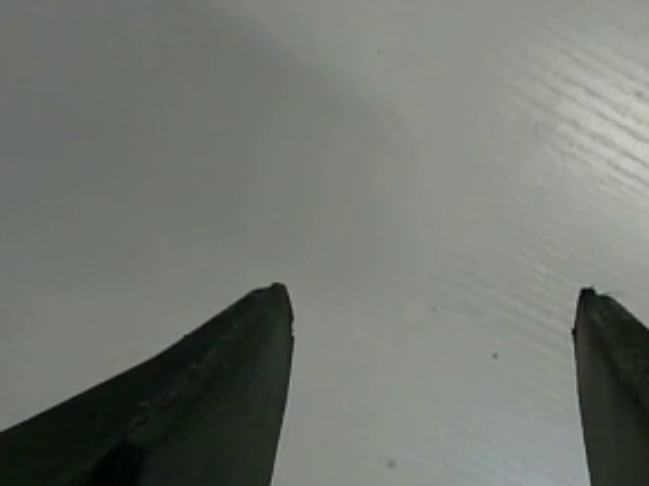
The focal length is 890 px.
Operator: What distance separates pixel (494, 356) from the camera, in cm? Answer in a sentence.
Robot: The distance from the camera to pixel (494, 356) is 26.7 cm.
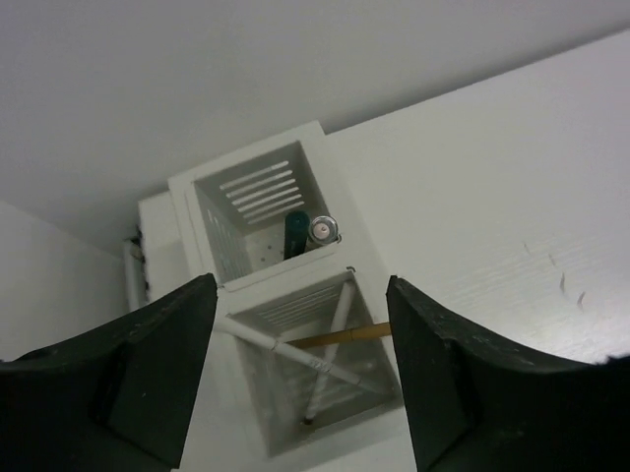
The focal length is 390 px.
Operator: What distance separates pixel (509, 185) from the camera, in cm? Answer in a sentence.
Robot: The distance from the camera to pixel (509, 185) is 34.7 cm.
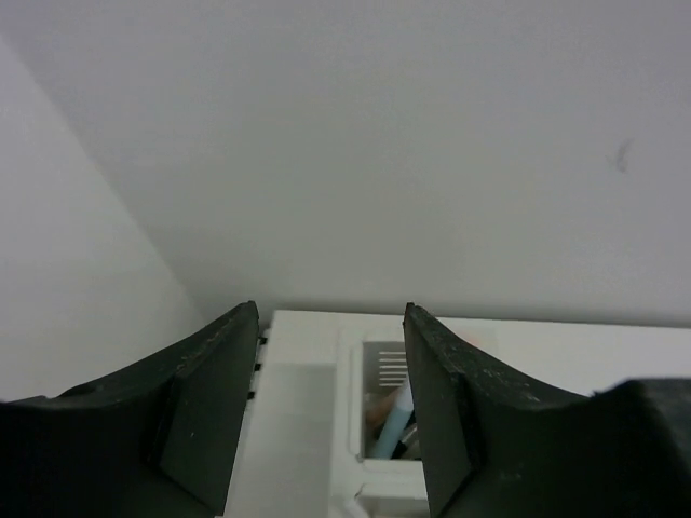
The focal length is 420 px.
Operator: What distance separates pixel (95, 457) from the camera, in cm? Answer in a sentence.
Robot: The distance from the camera to pixel (95, 457) is 5.6 cm.
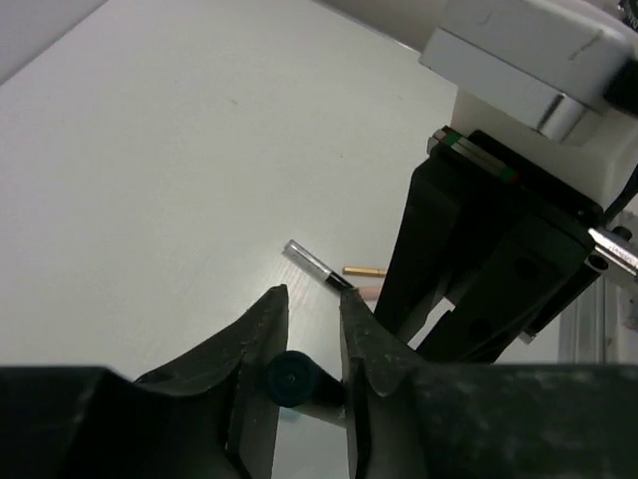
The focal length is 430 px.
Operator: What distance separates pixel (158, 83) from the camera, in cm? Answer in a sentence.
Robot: The distance from the camera to pixel (158, 83) is 52.5 cm.
